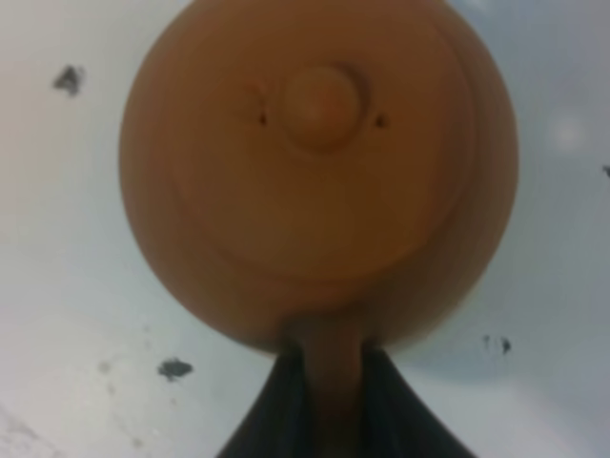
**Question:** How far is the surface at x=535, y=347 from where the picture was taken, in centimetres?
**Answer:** approx. 19.7 cm

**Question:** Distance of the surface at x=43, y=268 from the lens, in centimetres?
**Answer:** approx. 19.1 cm

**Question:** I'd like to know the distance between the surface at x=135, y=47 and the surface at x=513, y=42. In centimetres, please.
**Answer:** approx. 12.8 cm

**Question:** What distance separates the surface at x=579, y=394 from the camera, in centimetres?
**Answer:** approx. 19.8 cm

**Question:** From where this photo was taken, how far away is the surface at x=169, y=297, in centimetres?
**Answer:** approx. 19.2 cm

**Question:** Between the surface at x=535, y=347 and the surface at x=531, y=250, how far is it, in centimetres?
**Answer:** approx. 3.3 cm

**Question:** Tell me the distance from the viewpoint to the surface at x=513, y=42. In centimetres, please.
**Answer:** approx. 19.8 cm

